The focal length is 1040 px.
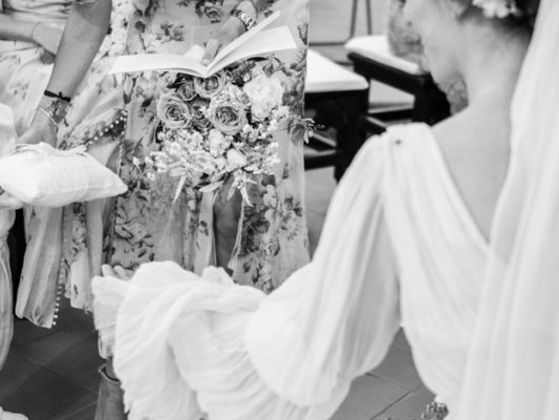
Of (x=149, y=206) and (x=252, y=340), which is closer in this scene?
(x=252, y=340)

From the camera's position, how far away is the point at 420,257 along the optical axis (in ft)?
4.52

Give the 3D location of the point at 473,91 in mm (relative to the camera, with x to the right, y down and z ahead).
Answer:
(273, -166, 1460)

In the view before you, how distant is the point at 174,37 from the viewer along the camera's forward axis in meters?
2.71

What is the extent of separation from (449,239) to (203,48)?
4.67 feet

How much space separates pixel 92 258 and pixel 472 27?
5.37 feet

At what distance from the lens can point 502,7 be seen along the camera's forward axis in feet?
4.45

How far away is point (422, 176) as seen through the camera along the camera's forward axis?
1.37 metres

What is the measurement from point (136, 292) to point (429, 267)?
0.53 metres

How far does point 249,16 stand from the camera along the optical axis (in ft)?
8.43

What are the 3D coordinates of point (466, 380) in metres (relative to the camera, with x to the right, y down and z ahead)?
(0.24, 0.22, 1.36)

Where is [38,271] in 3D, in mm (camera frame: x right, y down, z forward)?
(-648, 165, 2789)

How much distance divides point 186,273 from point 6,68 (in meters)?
2.34

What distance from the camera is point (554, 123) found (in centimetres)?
131

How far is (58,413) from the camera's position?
3.11 meters

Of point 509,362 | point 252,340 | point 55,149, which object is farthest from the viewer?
point 55,149

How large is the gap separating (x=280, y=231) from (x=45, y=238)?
24.6 inches

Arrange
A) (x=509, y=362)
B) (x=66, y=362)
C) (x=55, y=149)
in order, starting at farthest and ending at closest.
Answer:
1. (x=66, y=362)
2. (x=55, y=149)
3. (x=509, y=362)

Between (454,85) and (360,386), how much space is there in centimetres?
174

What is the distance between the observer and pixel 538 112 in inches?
51.7

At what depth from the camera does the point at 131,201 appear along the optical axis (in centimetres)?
274

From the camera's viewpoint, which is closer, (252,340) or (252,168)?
(252,340)
